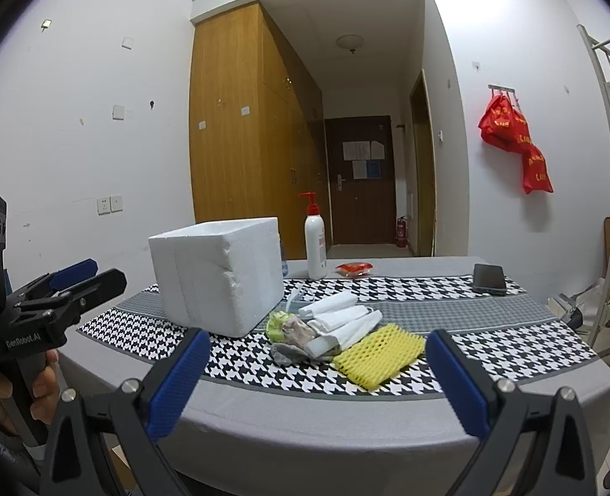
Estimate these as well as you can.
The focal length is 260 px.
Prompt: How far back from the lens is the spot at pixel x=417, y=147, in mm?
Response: 2605 mm

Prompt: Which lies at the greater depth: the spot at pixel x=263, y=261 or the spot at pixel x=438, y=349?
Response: the spot at pixel x=263, y=261

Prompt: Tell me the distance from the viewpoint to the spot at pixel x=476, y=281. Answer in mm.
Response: 453 mm

